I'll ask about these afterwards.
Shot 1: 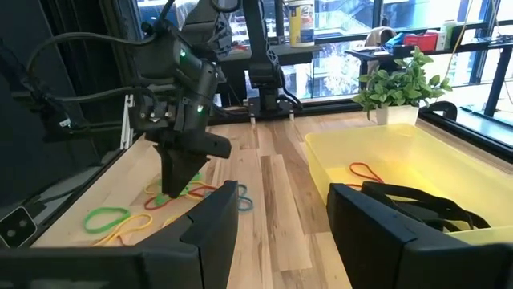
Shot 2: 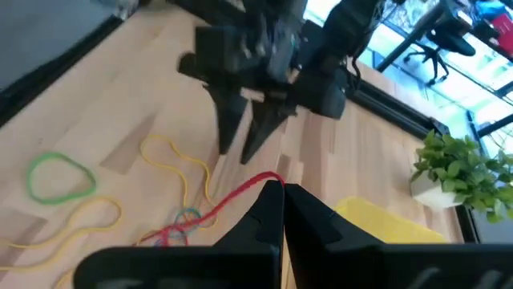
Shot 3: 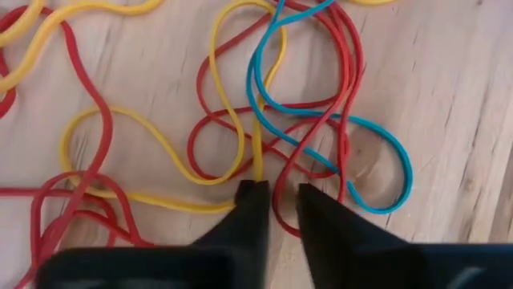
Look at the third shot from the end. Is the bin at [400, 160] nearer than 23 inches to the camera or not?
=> Yes.
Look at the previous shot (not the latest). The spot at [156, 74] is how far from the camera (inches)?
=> 15.7 inches.
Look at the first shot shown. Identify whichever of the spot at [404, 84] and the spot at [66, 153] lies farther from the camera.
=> The spot at [66, 153].
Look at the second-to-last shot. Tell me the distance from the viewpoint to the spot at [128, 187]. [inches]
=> 11.6 inches.
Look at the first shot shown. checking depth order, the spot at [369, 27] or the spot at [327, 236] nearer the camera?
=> The spot at [327, 236].
